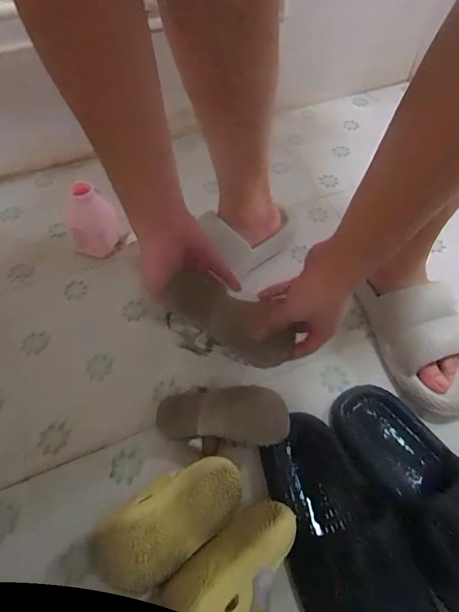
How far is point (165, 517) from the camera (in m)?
0.418
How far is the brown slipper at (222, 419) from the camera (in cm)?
51.0
